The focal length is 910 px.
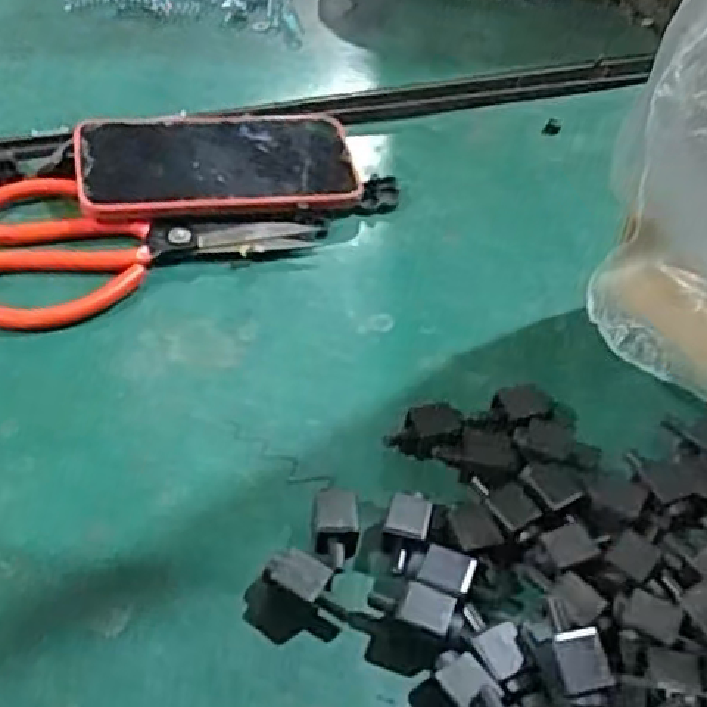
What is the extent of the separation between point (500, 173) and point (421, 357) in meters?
0.162

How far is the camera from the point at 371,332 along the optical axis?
46.6 centimetres

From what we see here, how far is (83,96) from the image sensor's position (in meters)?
0.602

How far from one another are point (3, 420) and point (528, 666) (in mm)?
252

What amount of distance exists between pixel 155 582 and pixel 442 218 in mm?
272

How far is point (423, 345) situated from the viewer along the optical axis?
1.528 feet

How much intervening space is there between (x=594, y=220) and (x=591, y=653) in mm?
275

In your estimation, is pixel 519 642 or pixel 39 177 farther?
pixel 39 177

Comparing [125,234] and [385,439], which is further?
[125,234]

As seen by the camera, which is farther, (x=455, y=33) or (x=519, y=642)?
(x=455, y=33)

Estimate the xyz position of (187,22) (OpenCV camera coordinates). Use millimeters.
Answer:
(-126, -252, 677)

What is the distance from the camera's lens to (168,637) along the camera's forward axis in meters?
0.355

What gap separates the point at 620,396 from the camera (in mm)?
439

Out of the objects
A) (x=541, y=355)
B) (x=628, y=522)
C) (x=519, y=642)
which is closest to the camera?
(x=519, y=642)

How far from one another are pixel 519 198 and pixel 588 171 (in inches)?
2.06

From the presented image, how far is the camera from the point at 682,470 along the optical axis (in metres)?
0.407

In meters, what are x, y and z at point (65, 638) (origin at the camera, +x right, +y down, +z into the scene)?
(-0.110, 0.109, 0.349)

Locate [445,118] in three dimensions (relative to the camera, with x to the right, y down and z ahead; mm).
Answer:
(60, -154, 596)

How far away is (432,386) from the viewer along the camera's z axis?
446 mm

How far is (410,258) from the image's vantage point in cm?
51.0

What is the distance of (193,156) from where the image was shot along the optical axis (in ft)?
1.707

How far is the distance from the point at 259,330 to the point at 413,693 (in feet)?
0.644

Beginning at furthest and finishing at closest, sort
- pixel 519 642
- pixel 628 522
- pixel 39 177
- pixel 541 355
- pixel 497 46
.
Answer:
pixel 497 46 → pixel 39 177 → pixel 541 355 → pixel 628 522 → pixel 519 642
